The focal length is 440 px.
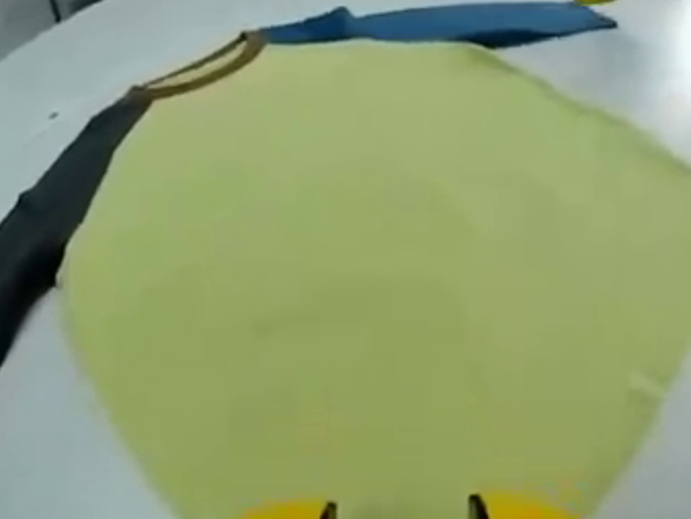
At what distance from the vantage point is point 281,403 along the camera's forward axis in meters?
0.163

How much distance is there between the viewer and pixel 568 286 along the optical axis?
0.609ft

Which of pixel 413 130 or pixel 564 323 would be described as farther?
pixel 413 130

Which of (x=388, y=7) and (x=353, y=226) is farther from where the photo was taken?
(x=388, y=7)

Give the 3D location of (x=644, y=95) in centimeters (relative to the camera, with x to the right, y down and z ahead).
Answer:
(26.3, -15.8, 30.7)

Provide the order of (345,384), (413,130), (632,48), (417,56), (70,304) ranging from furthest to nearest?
(632,48) → (417,56) → (413,130) → (70,304) → (345,384)

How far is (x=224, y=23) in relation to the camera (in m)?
0.442

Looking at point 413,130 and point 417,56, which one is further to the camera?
point 417,56

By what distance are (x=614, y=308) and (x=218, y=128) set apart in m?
0.265

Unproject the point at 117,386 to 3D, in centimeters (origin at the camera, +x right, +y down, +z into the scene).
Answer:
(-10.4, 5.4, 17.1)

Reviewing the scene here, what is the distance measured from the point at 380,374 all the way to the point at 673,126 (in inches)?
12.66

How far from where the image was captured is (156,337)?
0.185m

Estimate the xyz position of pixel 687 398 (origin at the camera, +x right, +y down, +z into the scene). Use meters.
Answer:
(0.152, 0.060, 0.143)

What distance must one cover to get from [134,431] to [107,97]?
13.16 inches

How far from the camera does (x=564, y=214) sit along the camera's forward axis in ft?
0.704

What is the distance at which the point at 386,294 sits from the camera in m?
0.190

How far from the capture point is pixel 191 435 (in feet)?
0.512

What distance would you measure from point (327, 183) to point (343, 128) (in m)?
0.055

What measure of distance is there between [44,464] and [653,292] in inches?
12.10

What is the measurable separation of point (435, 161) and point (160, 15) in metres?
0.519

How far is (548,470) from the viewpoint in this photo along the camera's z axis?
0.444ft

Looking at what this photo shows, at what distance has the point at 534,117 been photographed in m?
0.274

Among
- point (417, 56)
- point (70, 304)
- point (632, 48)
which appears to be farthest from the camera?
point (632, 48)
